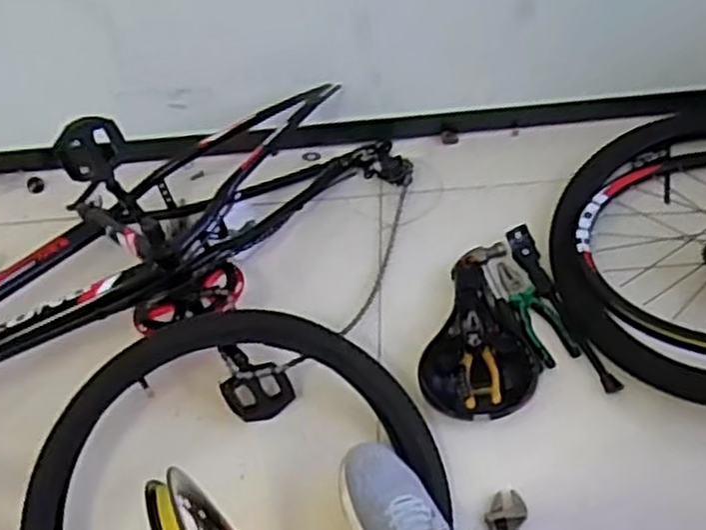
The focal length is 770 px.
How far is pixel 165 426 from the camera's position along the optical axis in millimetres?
1101

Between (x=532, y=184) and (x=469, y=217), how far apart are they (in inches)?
4.72

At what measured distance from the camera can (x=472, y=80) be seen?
1.28 m

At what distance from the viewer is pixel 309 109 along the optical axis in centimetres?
121.5

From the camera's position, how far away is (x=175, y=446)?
1085mm

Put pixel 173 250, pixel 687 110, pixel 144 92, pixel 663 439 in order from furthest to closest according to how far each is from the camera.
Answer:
1. pixel 144 92
2. pixel 687 110
3. pixel 173 250
4. pixel 663 439

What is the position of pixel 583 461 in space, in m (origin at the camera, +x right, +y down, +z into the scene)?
(0.303, 0.258, 1.001)

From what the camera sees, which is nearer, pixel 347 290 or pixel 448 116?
pixel 347 290

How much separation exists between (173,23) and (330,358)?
67.7 centimetres

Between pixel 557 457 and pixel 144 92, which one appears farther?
pixel 144 92

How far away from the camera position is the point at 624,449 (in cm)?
99.9

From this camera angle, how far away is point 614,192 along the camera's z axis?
1187 mm

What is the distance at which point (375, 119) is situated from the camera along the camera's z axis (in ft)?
4.27

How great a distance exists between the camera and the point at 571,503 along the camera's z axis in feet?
3.21

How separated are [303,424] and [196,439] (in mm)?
150

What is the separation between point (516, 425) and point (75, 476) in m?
0.60

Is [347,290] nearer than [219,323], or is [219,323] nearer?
[219,323]

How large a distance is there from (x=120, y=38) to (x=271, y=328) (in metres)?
0.67

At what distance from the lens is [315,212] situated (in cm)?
126.6

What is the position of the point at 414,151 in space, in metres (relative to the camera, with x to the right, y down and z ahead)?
(0.105, -0.192, 1.308)

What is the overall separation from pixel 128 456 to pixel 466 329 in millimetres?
496

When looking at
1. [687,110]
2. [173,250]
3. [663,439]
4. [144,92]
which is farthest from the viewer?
[144,92]

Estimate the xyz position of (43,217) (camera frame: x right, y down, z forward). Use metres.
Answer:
(-0.521, -0.080, 1.339)
